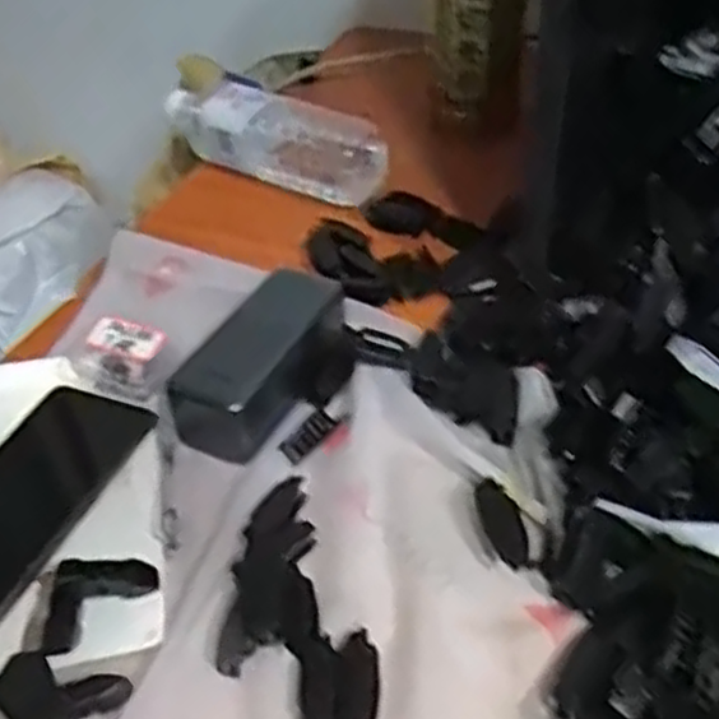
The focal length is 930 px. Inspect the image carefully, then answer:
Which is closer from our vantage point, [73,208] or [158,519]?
[158,519]

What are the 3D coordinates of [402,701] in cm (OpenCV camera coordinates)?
(2.0, 15.9, 42.8)

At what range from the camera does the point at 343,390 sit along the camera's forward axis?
0.571m

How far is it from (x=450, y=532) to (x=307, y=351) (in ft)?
0.490

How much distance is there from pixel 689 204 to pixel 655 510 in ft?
0.711

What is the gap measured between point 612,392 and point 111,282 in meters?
0.346

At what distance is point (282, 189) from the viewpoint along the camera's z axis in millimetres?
772

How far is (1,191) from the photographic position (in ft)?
3.668

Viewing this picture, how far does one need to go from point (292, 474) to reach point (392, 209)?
26.5 cm

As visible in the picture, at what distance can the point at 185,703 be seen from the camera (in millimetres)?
430

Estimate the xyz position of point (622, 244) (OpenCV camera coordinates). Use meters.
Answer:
(0.165, -0.072, 0.588)

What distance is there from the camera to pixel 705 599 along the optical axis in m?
0.417

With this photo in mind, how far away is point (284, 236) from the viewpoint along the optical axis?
784 millimetres

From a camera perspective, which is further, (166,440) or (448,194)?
(448,194)

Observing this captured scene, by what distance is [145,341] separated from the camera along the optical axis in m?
0.582

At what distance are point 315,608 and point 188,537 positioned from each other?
0.295 feet

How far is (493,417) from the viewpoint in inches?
21.96

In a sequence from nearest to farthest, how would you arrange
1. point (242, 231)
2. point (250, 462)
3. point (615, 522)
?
1. point (615, 522)
2. point (250, 462)
3. point (242, 231)

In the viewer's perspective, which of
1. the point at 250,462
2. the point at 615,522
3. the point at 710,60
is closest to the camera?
the point at 615,522

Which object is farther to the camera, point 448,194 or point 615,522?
point 448,194

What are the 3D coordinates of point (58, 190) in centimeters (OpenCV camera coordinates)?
(-38.2, -21.4, 116.7)

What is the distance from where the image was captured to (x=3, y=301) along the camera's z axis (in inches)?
45.91

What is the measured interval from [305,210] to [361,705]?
1.505ft
